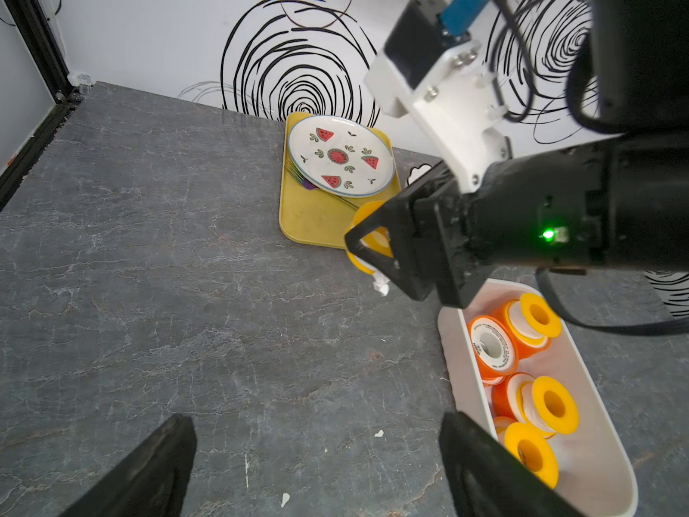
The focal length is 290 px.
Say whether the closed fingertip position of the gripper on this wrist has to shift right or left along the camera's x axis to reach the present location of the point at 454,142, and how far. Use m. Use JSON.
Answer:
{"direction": "right", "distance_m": 0.068}

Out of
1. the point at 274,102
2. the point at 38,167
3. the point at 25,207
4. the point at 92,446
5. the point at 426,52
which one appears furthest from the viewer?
the point at 274,102

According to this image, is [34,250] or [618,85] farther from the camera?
[34,250]

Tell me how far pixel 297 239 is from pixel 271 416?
21.9 cm

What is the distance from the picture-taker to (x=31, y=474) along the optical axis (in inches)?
8.59

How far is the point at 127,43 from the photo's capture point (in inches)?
18.13

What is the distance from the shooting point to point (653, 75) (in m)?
0.102

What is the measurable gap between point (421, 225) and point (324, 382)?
24.2 centimetres

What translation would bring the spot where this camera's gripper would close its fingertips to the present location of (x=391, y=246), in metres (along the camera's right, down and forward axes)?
(0.039, -0.059, 0.096)

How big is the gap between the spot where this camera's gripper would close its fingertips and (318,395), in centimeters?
25.4

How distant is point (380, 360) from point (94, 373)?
0.318m

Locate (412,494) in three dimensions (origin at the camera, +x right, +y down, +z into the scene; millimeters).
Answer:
(70, 233, 310)

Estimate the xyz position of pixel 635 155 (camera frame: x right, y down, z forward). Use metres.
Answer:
(0.114, -0.038, 0.126)

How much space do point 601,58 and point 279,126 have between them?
1.748ft

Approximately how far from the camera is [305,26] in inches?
19.17

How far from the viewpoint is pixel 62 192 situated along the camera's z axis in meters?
0.352

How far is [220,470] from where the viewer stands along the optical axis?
0.264m

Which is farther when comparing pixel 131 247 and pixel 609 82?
pixel 131 247

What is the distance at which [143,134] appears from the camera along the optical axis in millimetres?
446

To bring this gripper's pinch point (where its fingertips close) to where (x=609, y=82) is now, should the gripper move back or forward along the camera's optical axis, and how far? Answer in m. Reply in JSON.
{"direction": "forward", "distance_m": 0.018}

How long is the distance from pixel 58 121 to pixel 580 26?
0.894 meters

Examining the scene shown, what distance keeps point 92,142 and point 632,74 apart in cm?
57.8

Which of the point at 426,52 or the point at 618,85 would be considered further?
the point at 426,52

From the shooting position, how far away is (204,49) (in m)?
0.485

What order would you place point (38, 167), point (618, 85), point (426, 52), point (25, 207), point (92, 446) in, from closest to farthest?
point (618, 85) < point (426, 52) < point (92, 446) < point (25, 207) < point (38, 167)

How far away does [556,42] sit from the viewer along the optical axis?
22.11 inches

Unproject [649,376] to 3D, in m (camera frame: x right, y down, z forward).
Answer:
(0.487, 0.177, 0.514)
